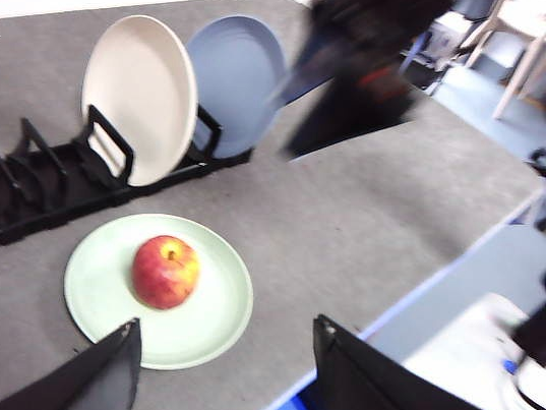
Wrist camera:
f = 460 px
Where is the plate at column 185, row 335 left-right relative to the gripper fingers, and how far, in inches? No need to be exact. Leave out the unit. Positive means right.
-2
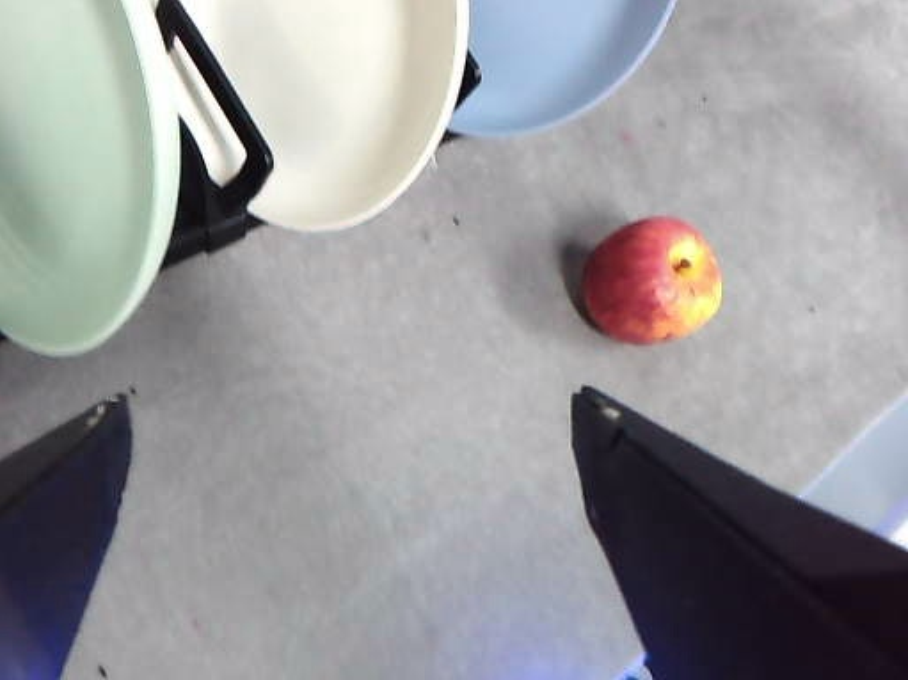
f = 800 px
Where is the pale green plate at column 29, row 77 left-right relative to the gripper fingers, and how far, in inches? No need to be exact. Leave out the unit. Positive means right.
-5
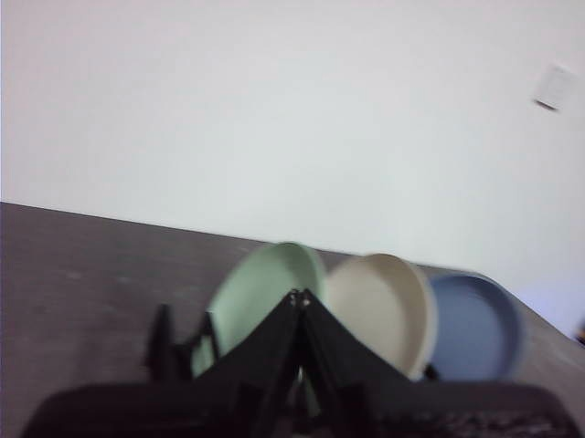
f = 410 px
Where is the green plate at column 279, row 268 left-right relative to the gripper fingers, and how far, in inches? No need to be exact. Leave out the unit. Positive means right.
-1
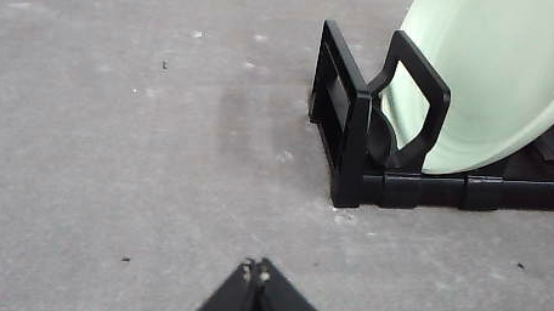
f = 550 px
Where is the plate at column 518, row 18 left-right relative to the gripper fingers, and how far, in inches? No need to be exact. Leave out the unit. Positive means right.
6
